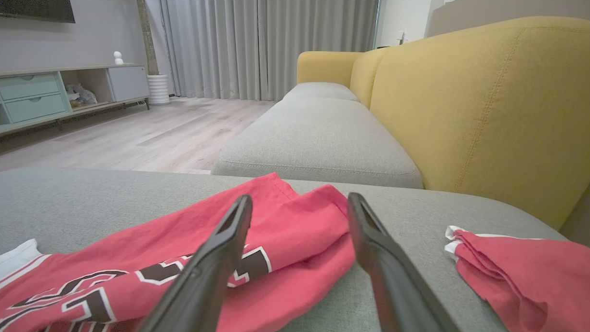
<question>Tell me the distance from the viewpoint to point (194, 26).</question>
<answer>About 336.4 cm.</answer>
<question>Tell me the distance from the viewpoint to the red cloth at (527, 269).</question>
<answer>About 17.6 cm.</answer>
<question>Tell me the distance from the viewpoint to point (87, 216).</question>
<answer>About 29.1 cm.</answer>
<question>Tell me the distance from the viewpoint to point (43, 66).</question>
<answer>About 193.2 cm.</answer>
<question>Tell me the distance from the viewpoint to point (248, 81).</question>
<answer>About 355.1 cm.</answer>
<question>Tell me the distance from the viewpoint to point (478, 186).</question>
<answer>About 49.5 cm.</answer>
